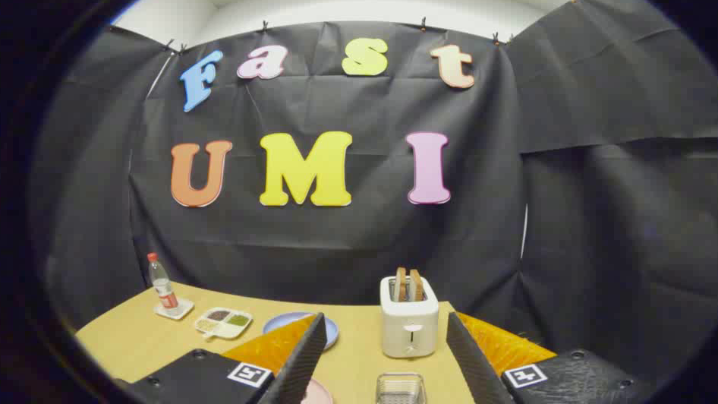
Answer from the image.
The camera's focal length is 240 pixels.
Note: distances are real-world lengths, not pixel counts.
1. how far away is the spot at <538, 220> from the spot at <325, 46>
approx. 122.7cm
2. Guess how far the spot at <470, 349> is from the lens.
approx. 8.6cm
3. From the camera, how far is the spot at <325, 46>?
approx. 87.5cm
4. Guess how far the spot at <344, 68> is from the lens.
approx. 88.2cm
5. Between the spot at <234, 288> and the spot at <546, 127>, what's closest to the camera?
the spot at <546, 127>
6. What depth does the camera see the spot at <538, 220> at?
approx. 73.1cm
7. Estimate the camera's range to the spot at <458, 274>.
approx. 84.7cm
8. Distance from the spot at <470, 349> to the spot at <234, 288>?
approx. 98.6cm
